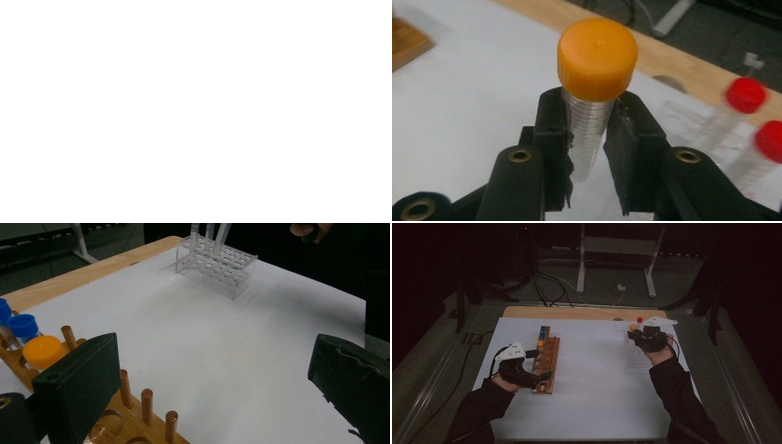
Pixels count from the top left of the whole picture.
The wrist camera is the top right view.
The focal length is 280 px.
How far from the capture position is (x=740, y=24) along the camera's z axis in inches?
60.78

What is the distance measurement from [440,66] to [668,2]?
154.5 centimetres

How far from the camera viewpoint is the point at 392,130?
26.2cm

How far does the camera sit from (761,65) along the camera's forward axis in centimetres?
133.6

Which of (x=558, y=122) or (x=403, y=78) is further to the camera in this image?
(x=403, y=78)

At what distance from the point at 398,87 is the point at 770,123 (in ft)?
1.105

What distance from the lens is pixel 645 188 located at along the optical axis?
8.3cm

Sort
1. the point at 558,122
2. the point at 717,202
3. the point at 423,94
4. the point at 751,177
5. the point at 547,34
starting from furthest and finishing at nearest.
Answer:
the point at 547,34 > the point at 423,94 > the point at 751,177 > the point at 558,122 > the point at 717,202

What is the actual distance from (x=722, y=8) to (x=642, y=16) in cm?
47.7

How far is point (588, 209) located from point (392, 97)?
0.238 meters

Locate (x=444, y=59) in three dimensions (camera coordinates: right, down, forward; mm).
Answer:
(-175, -63, 327)

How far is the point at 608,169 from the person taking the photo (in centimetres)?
26.9

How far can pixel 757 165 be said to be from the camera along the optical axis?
0.541 feet

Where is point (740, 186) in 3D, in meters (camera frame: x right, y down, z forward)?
(0.092, 0.046, 0.184)

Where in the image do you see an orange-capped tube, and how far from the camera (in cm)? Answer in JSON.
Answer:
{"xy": [595, 81], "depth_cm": 5.9}

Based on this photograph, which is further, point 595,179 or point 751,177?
point 595,179

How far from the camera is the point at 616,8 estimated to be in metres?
1.535

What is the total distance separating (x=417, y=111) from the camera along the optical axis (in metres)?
0.279
